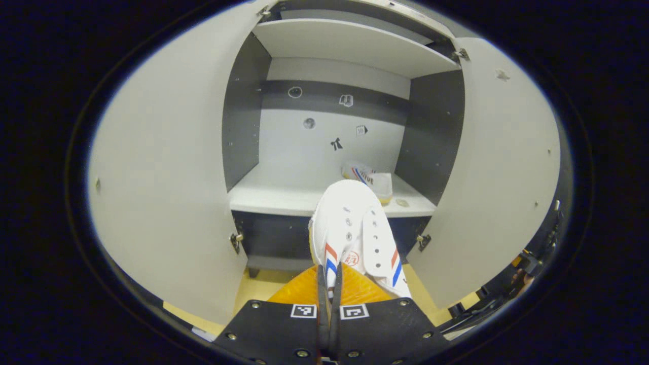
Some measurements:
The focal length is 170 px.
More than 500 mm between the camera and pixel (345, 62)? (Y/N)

N.

